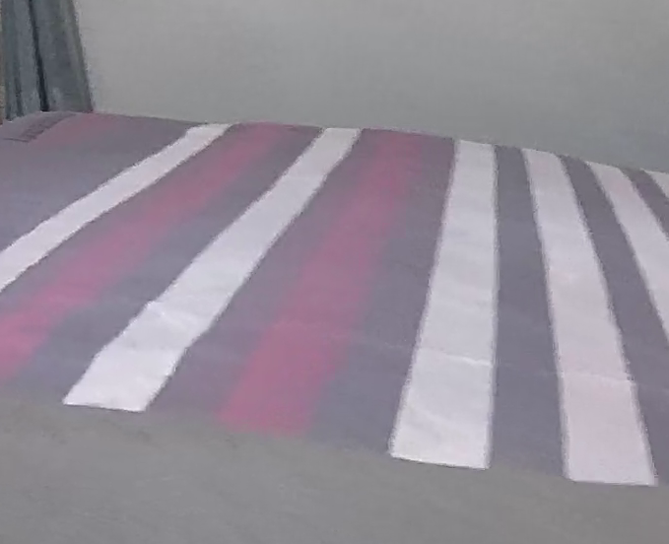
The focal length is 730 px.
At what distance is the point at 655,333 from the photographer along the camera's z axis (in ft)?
2.203

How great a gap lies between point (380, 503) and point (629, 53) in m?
1.624

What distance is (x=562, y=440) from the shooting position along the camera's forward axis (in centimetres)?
49.4

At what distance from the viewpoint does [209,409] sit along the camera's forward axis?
49.4 cm

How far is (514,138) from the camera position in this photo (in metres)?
1.823

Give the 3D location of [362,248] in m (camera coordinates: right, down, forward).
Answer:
(0.030, -0.026, 0.803)

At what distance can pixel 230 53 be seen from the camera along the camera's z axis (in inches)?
73.03

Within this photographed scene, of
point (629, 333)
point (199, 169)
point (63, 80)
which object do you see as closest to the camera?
point (629, 333)

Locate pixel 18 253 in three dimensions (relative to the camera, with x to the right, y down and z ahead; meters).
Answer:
(-0.335, -0.028, 0.738)

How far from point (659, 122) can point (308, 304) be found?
1.441m

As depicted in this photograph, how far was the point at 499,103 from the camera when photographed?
1.800m

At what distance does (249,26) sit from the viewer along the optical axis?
5.987ft

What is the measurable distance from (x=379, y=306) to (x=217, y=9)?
4.576 ft

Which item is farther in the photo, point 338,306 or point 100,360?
point 338,306

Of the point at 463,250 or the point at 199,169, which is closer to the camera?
the point at 463,250

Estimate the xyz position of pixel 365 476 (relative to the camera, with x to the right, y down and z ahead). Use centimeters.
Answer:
(2.0, 12.4, 43.8)

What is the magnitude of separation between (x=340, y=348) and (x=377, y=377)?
5.3 cm

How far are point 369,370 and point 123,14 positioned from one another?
160.8 cm

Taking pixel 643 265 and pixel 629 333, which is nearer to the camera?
pixel 629 333

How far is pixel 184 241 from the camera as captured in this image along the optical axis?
792 mm

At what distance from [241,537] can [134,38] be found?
5.736ft

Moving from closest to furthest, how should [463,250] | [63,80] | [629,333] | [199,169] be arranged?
[629,333]
[463,250]
[199,169]
[63,80]

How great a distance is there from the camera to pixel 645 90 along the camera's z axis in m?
1.715
